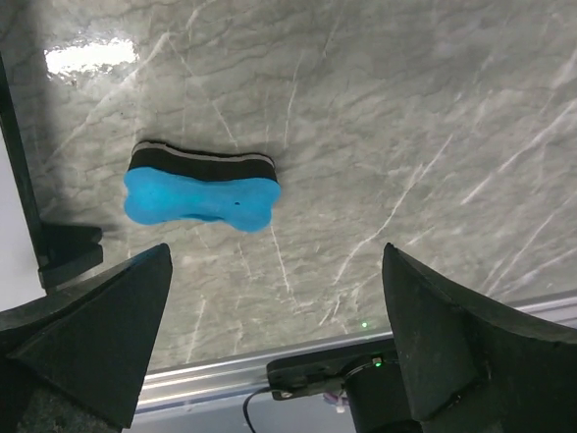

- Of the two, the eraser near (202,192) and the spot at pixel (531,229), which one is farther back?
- the spot at pixel (531,229)
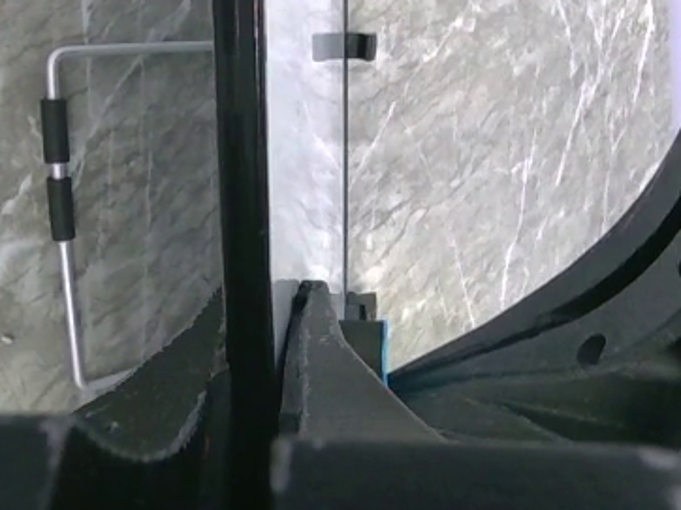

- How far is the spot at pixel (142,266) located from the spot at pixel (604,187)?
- 426 millimeters
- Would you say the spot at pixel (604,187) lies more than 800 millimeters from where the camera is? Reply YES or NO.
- NO
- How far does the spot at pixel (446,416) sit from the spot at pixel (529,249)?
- 377 millimeters
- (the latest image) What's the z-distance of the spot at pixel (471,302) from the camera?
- 527 millimeters
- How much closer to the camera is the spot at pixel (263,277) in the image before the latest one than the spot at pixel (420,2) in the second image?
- 159 millimeters
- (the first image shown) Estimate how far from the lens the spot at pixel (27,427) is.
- 73 millimeters
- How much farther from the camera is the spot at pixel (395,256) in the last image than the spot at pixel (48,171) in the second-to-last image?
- 277 millimeters
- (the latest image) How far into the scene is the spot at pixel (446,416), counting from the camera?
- 207 millimeters
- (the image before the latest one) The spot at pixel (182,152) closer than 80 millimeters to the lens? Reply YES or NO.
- NO
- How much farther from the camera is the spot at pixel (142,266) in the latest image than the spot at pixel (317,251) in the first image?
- 84 millimeters
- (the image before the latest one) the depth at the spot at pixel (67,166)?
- 184 millimeters
